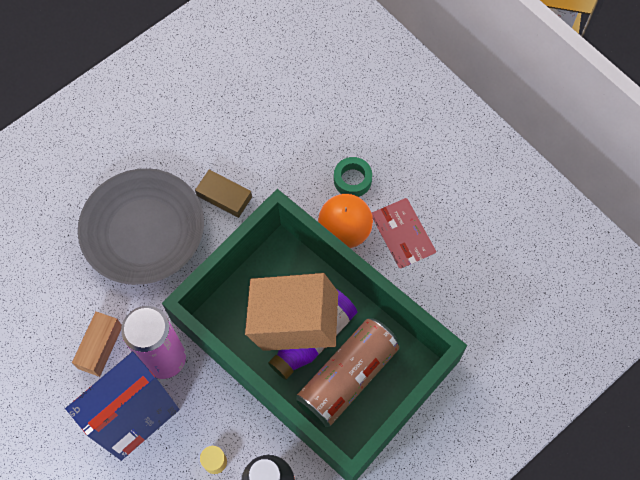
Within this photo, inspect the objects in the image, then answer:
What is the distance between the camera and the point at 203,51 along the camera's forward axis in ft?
4.306

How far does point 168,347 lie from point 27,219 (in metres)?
0.313

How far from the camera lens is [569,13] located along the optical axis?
204.8 cm

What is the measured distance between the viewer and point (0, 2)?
2228 mm

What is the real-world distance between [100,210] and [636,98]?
69.5cm

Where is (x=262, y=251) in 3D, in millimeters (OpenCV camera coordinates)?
(-74, 15, 1194)

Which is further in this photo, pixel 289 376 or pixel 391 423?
pixel 289 376

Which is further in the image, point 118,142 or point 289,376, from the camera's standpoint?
point 118,142

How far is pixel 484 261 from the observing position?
1.188m

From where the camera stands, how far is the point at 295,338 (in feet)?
3.488

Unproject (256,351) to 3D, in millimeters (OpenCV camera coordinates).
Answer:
(-78, 137, 1145)

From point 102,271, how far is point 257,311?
0.228m

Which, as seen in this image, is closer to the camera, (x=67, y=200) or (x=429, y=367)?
(x=429, y=367)

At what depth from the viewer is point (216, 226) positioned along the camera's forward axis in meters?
1.212

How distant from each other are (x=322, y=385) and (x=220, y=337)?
0.510 feet

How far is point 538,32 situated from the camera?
1.226 metres

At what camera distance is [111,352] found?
3.773ft
